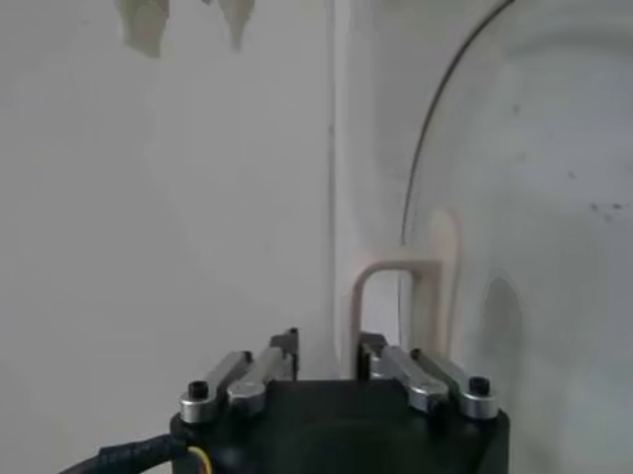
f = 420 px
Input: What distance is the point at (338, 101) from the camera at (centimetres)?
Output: The camera is 55.6 cm from the point at (338, 101).
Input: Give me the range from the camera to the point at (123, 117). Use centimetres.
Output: Maybe 54.6 cm.
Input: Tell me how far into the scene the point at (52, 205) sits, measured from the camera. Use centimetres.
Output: Roughly 55.5 cm from the viewpoint.
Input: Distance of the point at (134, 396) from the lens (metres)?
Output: I'd say 0.630 m.
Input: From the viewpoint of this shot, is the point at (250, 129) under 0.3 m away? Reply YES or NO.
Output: NO
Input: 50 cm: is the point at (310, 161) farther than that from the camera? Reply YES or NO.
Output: YES
